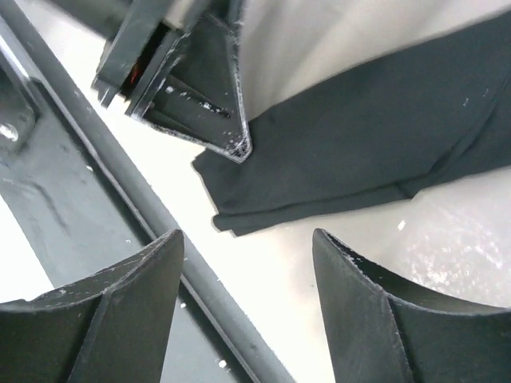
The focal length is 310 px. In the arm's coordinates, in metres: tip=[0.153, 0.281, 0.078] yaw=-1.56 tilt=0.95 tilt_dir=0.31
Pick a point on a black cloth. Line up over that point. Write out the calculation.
Black cloth: pixel (416, 119)
Going straight down, the gripper lands at: (287, 226)
Error right in the image ≈ 0.079 m
Error up in the image ≈ 0.065 m
Image right, in the arm's axes = (cos(yaw), sin(yaw)) = (cos(-1.56), sin(-1.56)) = (0.011, -1.000)
Image up, in the arm's axes = (-sin(yaw), cos(yaw)) = (1.000, 0.011)
Move = error right * image right + error up * image up = 0.079 * (0.011, -1.000) + 0.065 * (1.000, 0.011) = (0.066, -0.078) m
Goal = tip + move = (0.153, 0.281) + (0.066, -0.078) = (0.219, 0.203) m
Length of the move = sqrt(0.066^2 + (-0.078)^2) = 0.102 m
Lined up already (within 0.02 m)? 0.102 >= 0.02, so no
